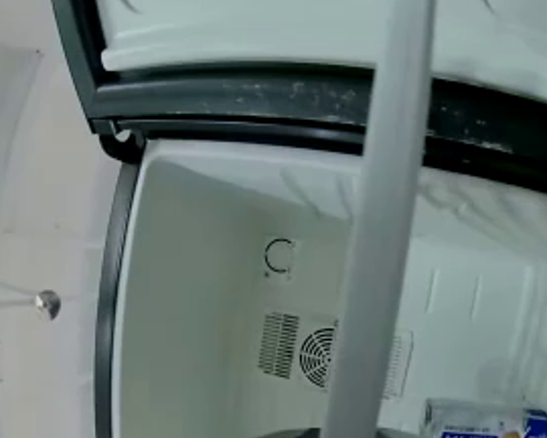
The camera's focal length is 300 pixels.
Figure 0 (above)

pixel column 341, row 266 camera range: 0.386 m
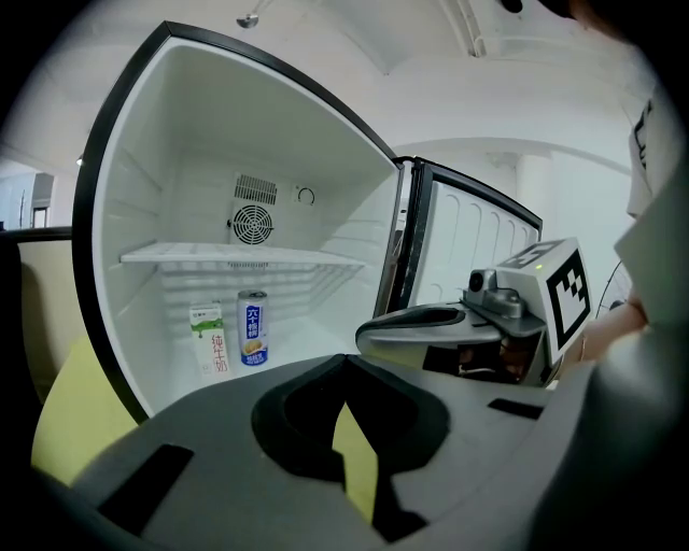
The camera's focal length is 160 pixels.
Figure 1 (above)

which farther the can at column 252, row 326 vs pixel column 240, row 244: pixel column 240, row 244
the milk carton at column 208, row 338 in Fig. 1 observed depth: 0.191 m
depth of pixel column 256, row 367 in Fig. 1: 0.250 m
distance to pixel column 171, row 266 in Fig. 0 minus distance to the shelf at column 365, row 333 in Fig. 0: 0.225 m
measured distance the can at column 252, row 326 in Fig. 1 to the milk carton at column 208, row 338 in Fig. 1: 0.071 m
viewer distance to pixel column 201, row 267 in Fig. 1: 0.252 m
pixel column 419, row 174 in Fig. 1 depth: 0.256 m
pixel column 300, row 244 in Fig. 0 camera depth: 0.408 m
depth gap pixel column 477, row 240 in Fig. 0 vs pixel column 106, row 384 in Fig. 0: 0.039 m
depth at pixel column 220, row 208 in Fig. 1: 0.250 m
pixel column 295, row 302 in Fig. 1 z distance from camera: 0.433 m
